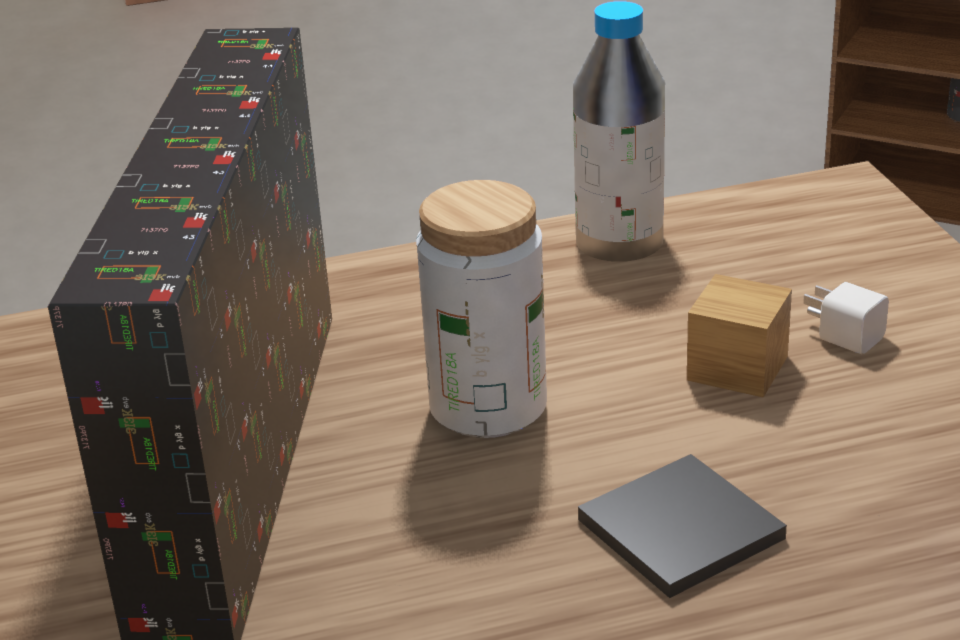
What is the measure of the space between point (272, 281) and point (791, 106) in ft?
8.554

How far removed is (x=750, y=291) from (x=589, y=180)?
156mm

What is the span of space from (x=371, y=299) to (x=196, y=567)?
333 mm

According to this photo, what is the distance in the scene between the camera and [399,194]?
10.104 feet

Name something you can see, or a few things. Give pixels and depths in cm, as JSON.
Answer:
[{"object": "charger", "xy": [849, 316], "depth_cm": 96.2}, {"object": "block", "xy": [738, 335], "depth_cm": 92.7}]

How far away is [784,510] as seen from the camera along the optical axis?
2.801 ft

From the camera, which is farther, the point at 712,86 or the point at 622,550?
the point at 712,86

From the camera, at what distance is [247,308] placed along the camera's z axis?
803 millimetres

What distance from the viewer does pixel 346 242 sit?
2.932 meters

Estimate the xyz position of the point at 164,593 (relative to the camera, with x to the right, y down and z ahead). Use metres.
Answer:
(-0.147, 0.127, 0.763)

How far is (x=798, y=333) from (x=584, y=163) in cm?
17.7

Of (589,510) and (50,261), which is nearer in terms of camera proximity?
(589,510)

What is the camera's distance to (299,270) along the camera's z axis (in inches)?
36.66

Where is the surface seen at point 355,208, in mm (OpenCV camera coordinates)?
(-231, -207, 3041)

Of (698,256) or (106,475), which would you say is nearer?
(106,475)

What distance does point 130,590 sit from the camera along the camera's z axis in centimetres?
76.3

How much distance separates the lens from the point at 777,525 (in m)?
0.830

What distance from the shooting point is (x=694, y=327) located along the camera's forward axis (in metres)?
0.938
